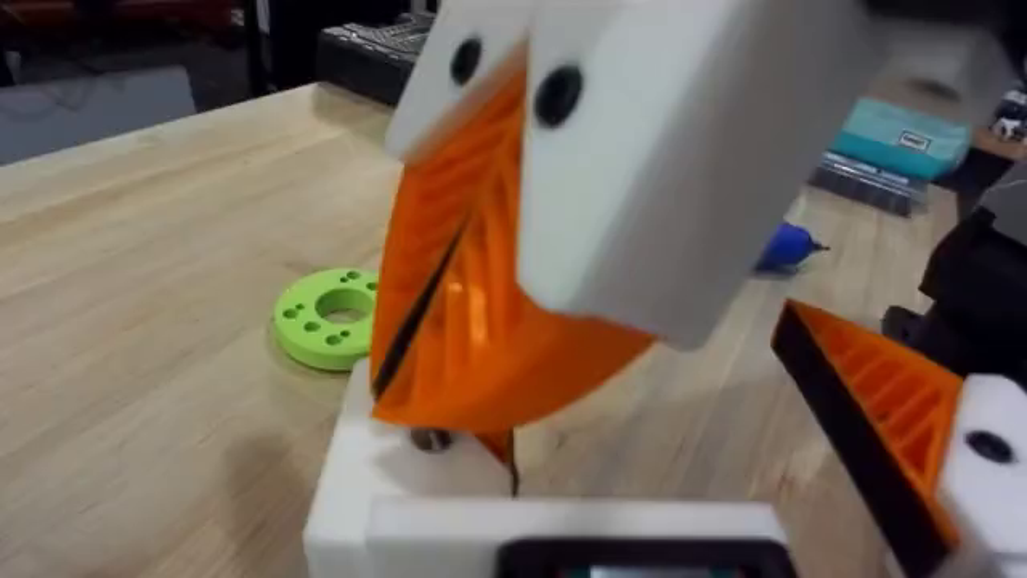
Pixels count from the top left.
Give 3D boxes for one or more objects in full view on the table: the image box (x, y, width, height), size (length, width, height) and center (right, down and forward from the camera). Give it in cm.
green plastic ring: [273, 268, 106, 103], [8.6, 6.2, 2.1], [-12.7, 2.2, 39.4] cm

